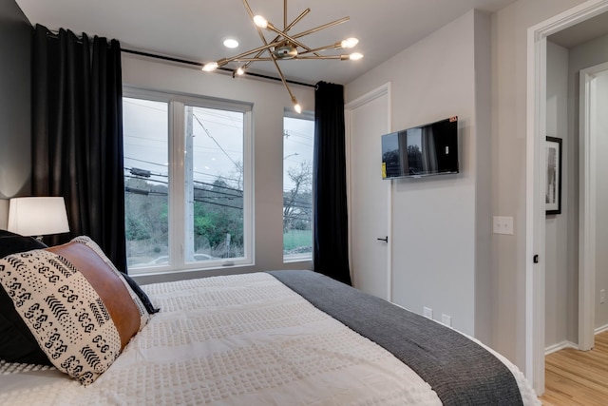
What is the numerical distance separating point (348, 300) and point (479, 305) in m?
1.17

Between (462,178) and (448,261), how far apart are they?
66cm

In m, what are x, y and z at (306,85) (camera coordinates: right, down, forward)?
(0.03, -1.35, 3.50)

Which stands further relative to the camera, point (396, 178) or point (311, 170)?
point (311, 170)

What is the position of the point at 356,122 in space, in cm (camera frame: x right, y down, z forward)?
(62, -95, 359)

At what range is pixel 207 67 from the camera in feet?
5.90

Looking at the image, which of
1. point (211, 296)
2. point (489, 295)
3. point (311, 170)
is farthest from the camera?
point (311, 170)

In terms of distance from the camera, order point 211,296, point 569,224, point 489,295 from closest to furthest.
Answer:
point 211,296, point 489,295, point 569,224

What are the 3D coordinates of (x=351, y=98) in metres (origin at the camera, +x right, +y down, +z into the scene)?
(0.56, -1.22, 3.54)

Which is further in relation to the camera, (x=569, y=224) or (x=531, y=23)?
(x=569, y=224)

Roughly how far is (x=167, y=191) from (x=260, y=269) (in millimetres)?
1237

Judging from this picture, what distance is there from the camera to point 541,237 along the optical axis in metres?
2.05

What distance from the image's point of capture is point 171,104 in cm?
304

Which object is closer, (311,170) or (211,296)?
(211,296)

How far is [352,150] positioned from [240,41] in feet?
5.60

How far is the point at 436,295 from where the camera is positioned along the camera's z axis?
2.51 m

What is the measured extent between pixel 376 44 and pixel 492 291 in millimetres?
2243

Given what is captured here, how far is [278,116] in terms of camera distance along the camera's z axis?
3363mm

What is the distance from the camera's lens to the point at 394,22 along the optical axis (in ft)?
7.81

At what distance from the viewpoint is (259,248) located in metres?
3.26

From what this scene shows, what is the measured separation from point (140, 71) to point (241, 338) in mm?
2662

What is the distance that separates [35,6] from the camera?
2152 mm

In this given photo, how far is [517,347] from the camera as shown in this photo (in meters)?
2.12
